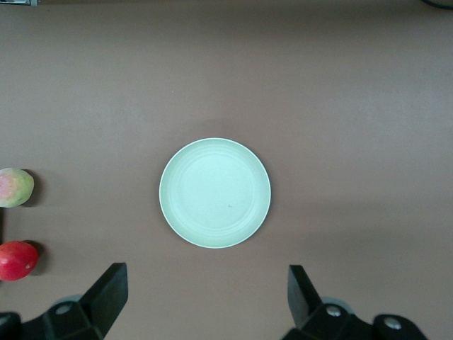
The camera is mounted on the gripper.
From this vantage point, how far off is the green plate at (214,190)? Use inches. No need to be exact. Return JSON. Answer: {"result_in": 23}
